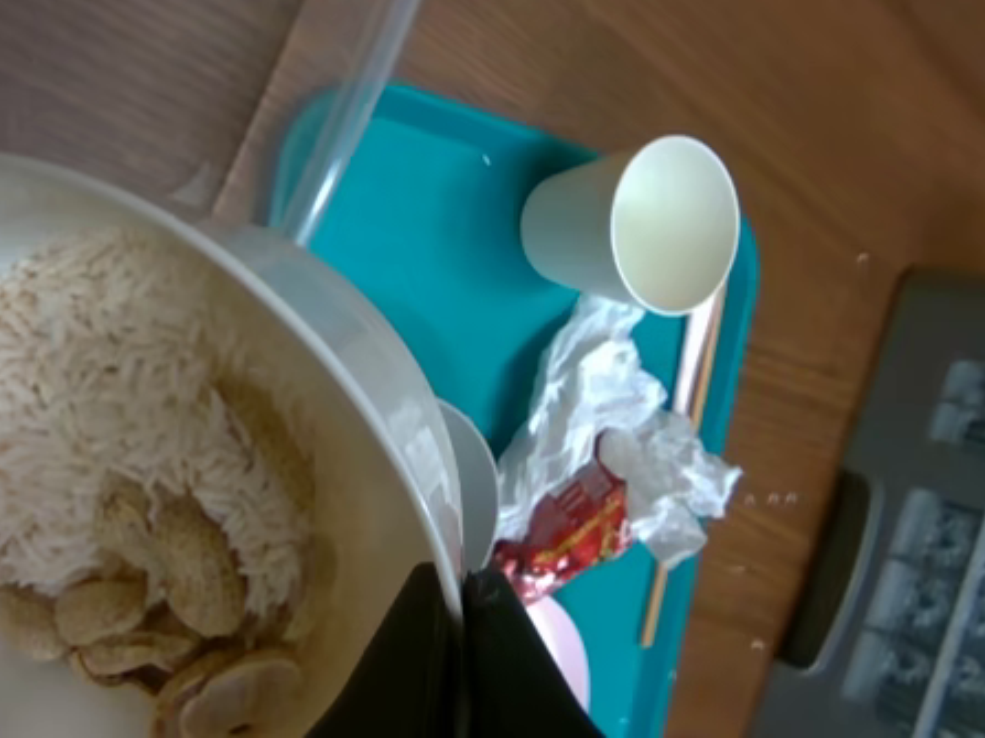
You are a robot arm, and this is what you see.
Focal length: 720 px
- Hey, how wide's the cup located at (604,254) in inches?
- 3.8 inches
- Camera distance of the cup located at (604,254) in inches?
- 12.0 inches
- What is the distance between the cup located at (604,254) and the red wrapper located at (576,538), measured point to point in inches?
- 5.5 inches
